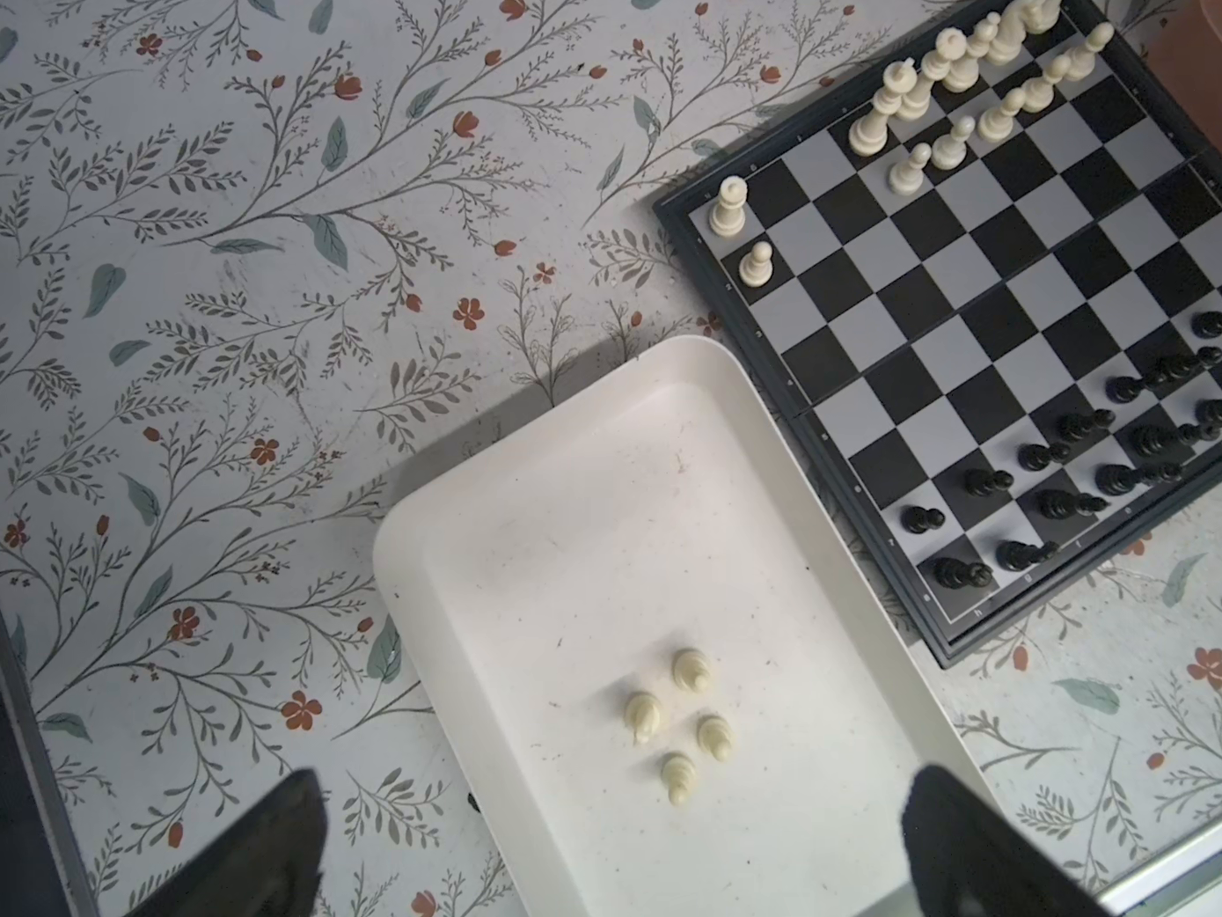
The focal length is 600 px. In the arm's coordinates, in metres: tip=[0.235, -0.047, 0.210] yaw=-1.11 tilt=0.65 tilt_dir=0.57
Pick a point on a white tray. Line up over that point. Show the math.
White tray: at (633, 534)
Going straight down, the gripper lands at: (642, 653)
Gap right in the image ≈ -0.003 m
Gap up in the image ≈ 0.053 m
Image right, in the arm's axes = (cos(yaw), sin(yaw)) = (cos(-1.11), sin(-1.11)) = (0.445, -0.896)
Image up, in the arm's axes = (-sin(yaw), cos(yaw)) = (0.896, 0.445)
Move = gap right × image right + gap up × image up = -0.003 × (0.445, -0.896) + 0.053 × (0.896, 0.445) = (0.046, 0.026) m
Goal = tip + move = (0.235, -0.047) + (0.046, 0.026) = (0.281, -0.021) m
Distance to move = √(0.046² + 0.026²) = 0.053 m
Already lined up (within 0.02 m)? 0.053 ≥ 0.02, so no
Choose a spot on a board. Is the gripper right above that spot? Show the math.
Board: at (950, 311)
Going straight down, the gripper lands at: (642, 653)
Gap right in the image ≈ 0.152 m
Gap up in the image ≈ 0.151 m
Image right, in the arm's axes = (cos(yaw), sin(yaw)) = (cos(-1.11), sin(-1.11)) = (0.445, -0.896)
Image up, in the arm's axes = (-sin(yaw), cos(yaw)) = (0.896, 0.445)
Move = gap right × image right + gap up × image up = 0.152 × (0.445, -0.896) + 0.151 × (0.896, 0.445) = (0.203, -0.069) m
Goal = tip + move = (0.235, -0.047) + (0.203, -0.069) = (0.438, -0.116) m
Distance to move = √(0.203² + (-0.069)²) = 0.214 m
Lined up (within 0.02 m)? 0.214 ≥ 0.02, so no
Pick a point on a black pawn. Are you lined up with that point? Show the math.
Black pawn: at (921, 519)
Going straight down, the gripper lands at: (642, 653)
Gap right in the image ≈ 0.130 m
Gap up in the image ≈ 0.057 m
Image right, in the arm's axes = (cos(yaw), sin(yaw)) = (cos(-1.11), sin(-1.11)) = (0.445, -0.896)
Image up, in the arm's axes = (-sin(yaw), cos(yaw)) = (0.896, 0.445)
Move = gap right × image right + gap up × image up = 0.130 × (0.445, -0.896) + 0.057 × (0.896, 0.445) = (0.109, -0.091) m
Goal = tip + move = (0.235, -0.047) + (0.109, -0.091) = (0.344, -0.138) m
Distance to move = √(0.109² + (-0.091)²) = 0.142 m
Lined up (within 0.02 m)? 0.142 ≥ 0.02, so no
